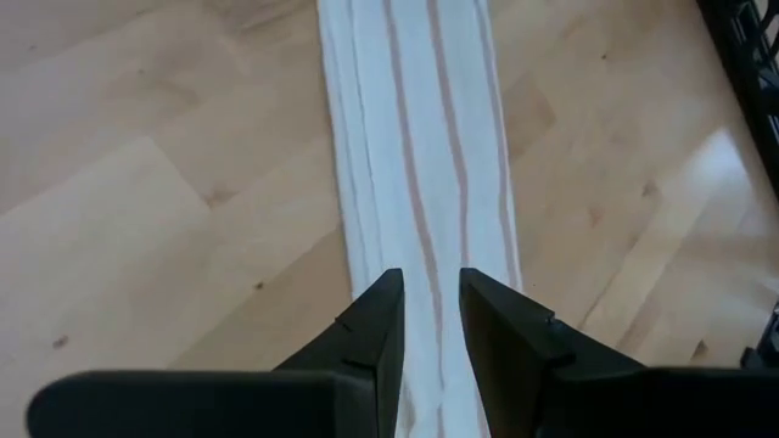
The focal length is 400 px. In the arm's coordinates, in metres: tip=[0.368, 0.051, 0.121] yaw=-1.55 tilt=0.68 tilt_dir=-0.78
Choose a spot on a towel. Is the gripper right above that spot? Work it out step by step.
Towel: pixel (426, 146)
Going straight down, the gripper lands at: (299, 277)
Gap right in the picture ≈ 0.081 m
Gap up in the picture ≈ 0.083 m
Picture right, in the arm's axes = (cos(yaw), sin(yaw)) = (cos(-1.55), sin(-1.55)) = (0.021, -1.000)
Picture up, in the arm's axes = (-sin(yaw), cos(yaw)) = (1.000, 0.021)
Move = gap right · picture right + gap up · picture up = 0.081 · (0.021, -1.000) + 0.083 · (1.000, 0.021) = (0.085, -0.079) m
Goal = tip + move = (0.368, 0.051) + (0.085, -0.079) = (0.453, -0.028) m
Distance to move = √(0.085² + (-0.079)²) = 0.116 m
Lined up (within 0.02 m)? 0.116 ≥ 0.02, so no
